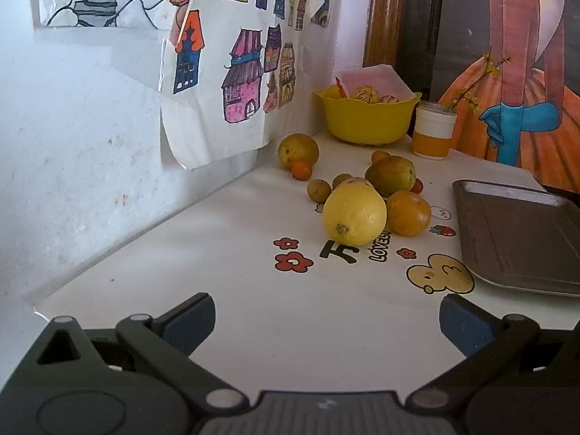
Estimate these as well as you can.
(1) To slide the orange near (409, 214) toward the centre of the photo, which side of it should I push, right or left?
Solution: Right
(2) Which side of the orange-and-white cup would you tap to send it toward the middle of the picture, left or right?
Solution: Right
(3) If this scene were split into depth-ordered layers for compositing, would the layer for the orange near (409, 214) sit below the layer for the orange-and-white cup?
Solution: No
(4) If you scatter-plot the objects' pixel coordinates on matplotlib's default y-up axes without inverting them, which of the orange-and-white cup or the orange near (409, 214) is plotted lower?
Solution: The orange-and-white cup
